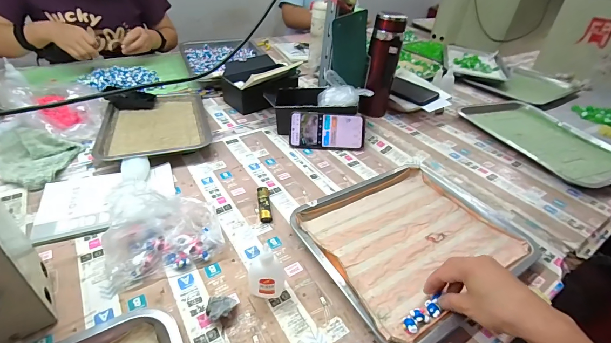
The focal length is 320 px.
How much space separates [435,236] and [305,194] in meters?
0.227

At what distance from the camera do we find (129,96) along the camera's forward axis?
746mm

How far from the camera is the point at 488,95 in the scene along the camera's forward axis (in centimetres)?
90.2

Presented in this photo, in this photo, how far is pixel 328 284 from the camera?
425 mm

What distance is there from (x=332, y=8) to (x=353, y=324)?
612mm

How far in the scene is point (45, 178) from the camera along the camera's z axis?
1.729 ft

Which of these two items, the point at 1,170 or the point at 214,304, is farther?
the point at 1,170

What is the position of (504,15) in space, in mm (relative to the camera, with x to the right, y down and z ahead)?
(714, -559, 1132)

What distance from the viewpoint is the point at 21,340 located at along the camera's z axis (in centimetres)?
34.1

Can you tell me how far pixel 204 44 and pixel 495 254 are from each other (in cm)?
102.4

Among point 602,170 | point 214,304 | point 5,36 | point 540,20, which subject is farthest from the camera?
point 540,20

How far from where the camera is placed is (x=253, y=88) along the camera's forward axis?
2.411 feet

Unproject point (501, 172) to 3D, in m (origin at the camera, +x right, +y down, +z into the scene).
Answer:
(0.385, 0.002, 0.621)

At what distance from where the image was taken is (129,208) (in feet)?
1.366

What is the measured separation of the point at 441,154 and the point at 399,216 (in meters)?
0.204

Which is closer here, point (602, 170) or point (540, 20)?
point (602, 170)

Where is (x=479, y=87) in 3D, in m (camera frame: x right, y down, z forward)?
(0.512, -0.249, 0.932)

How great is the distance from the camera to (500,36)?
1.166 m

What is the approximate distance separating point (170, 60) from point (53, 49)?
310 mm

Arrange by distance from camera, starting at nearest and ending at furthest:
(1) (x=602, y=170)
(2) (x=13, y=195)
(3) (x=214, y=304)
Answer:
(3) (x=214, y=304) → (2) (x=13, y=195) → (1) (x=602, y=170)

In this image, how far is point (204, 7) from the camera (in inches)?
88.73

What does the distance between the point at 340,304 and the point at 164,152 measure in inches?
17.01

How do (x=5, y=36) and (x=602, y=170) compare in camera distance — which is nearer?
(x=602, y=170)
